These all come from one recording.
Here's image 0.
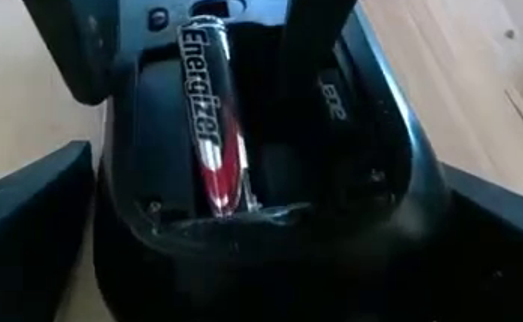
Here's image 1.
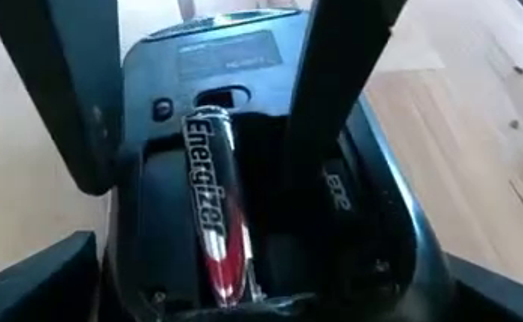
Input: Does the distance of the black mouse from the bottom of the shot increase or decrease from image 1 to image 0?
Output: increase
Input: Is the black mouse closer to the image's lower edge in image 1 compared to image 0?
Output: yes
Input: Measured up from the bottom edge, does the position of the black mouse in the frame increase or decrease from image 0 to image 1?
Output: decrease
